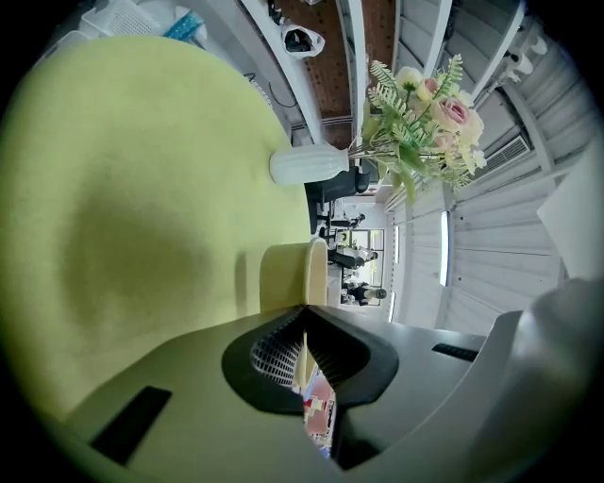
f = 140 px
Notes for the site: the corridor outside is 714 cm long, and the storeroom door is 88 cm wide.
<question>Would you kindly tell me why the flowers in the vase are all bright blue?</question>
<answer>The flowers are actually pink and cream, not bright blue.</answer>
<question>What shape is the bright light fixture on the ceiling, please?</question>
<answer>Long and narrow</answer>
<question>Which lies at a shorter distance from the camera: the vase at pixel (310, 165) or the container at pixel (293, 274)?</question>
<answer>The container</answer>
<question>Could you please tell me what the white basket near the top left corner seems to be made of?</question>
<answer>Plastic</answer>
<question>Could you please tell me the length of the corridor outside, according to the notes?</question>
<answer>714 cm</answer>
<question>Is the spot at pixel (340, 136) nearer the camera than the spot at pixel (401, 314) is?</question>
<answer>Yes</answer>
